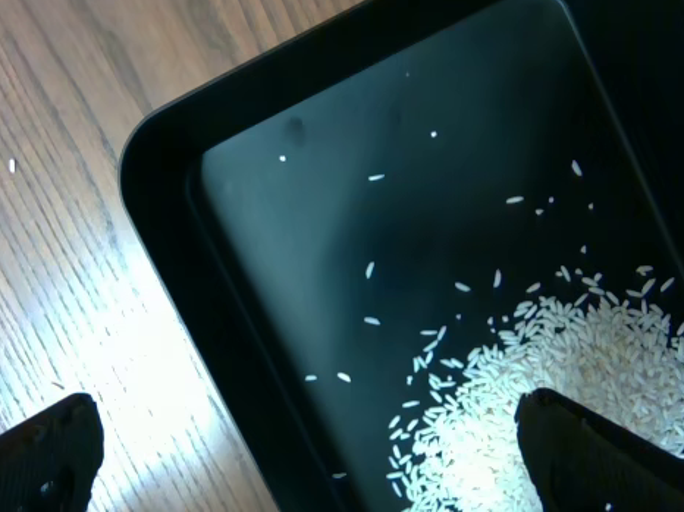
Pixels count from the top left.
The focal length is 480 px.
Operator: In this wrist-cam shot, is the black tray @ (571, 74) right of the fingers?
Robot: Yes
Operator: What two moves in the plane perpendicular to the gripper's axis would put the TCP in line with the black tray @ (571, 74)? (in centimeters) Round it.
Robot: right 10 and up 5
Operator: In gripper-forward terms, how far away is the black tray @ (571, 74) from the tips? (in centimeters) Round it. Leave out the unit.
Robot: 12
